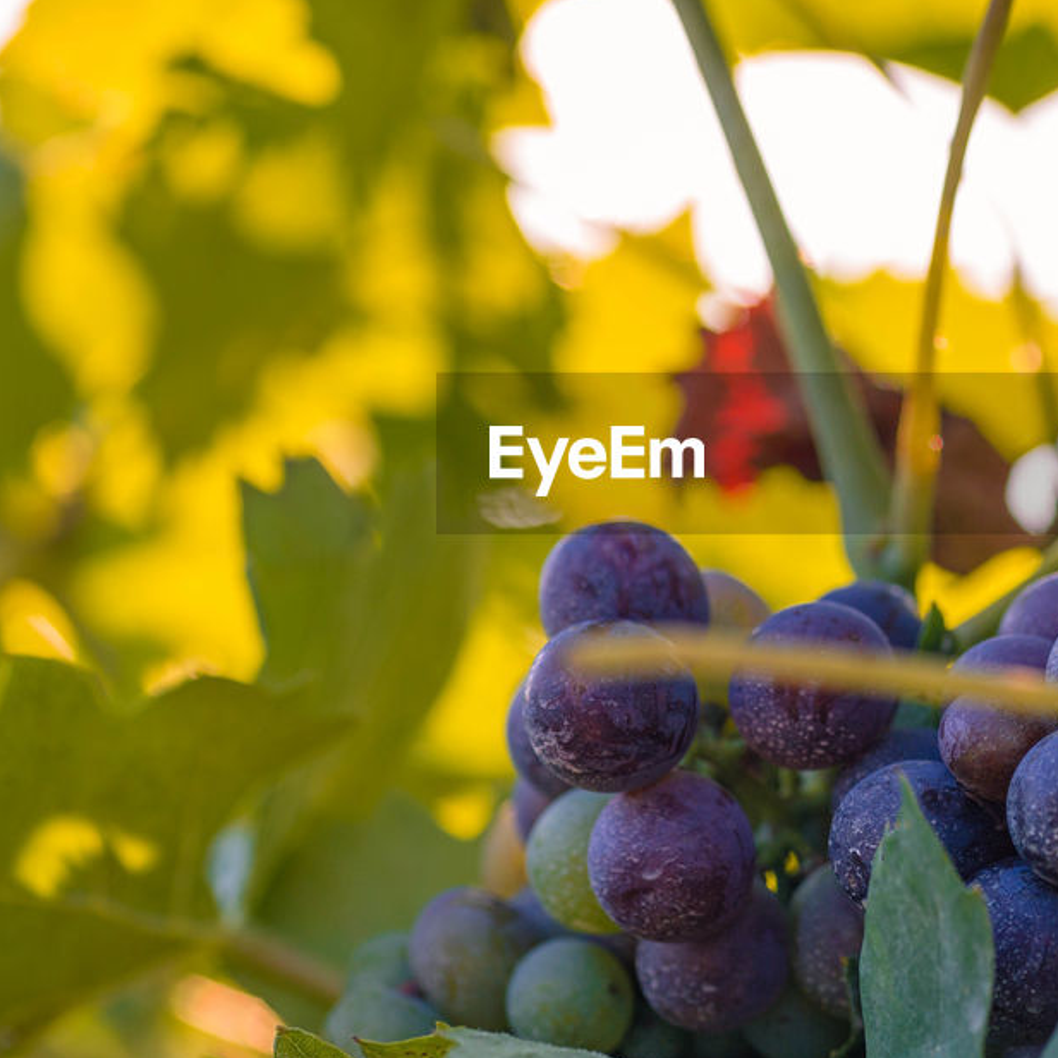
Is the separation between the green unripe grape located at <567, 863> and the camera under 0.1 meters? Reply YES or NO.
NO
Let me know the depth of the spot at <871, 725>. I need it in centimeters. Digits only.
23.7
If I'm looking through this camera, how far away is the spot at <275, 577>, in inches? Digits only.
13.6
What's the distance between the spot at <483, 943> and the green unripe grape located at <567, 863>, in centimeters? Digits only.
1.7
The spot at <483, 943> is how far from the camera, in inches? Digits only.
10.1
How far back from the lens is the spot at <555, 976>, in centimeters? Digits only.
24.8
